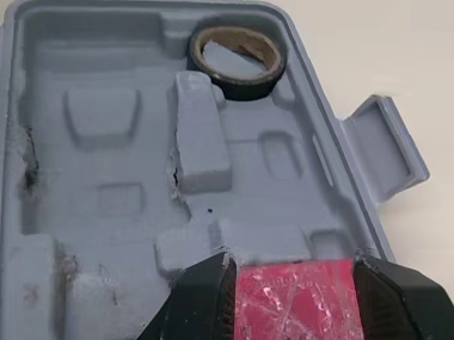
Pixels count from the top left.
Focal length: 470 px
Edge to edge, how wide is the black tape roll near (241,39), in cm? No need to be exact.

Maybe 4 cm.

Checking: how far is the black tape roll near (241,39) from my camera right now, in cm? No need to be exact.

It's 21 cm away.

